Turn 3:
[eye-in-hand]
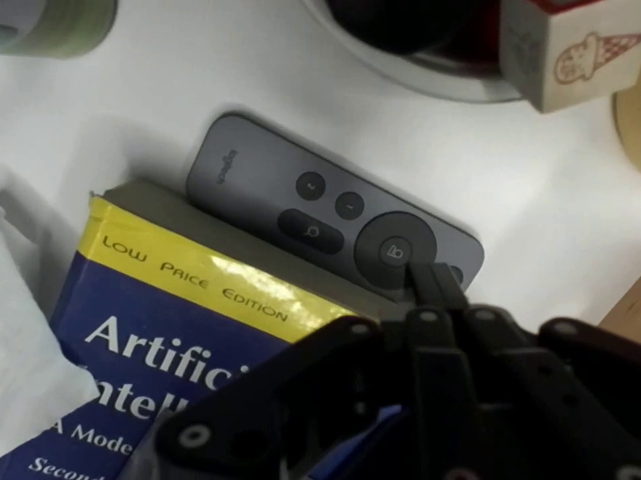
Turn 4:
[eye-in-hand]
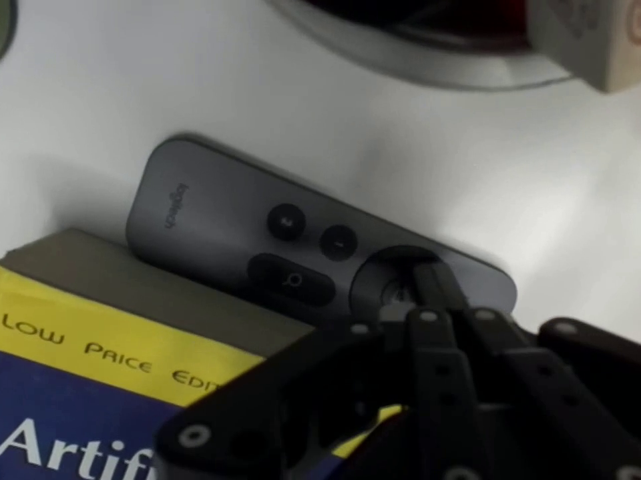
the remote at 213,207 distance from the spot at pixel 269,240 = 2 cm
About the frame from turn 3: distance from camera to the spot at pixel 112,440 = 21 cm
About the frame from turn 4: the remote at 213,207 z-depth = 17 cm
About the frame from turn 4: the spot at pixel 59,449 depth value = 15 cm
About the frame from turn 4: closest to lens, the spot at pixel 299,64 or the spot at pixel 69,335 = the spot at pixel 69,335
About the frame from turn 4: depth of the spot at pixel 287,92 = 16 cm
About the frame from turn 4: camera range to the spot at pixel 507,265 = 18 cm
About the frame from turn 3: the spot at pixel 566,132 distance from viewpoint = 22 cm
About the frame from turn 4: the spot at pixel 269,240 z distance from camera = 17 cm
